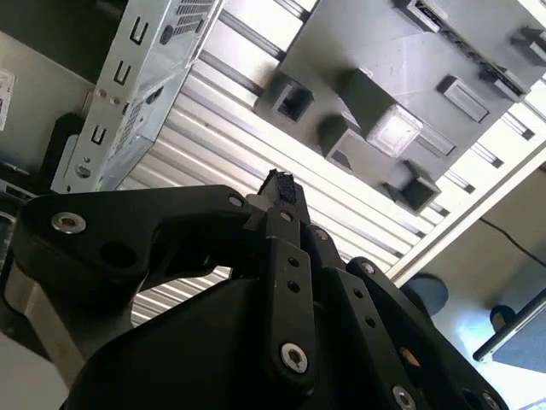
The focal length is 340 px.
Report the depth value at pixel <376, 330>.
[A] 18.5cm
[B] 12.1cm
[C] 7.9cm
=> [C]
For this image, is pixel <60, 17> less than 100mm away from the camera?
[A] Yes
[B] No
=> [B]
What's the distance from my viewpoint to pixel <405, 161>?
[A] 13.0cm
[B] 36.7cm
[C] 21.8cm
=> [B]
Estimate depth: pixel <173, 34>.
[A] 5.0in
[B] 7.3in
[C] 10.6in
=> [B]
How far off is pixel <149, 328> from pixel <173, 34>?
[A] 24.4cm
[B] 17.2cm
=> [B]
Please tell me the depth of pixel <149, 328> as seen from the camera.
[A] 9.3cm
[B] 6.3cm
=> [B]
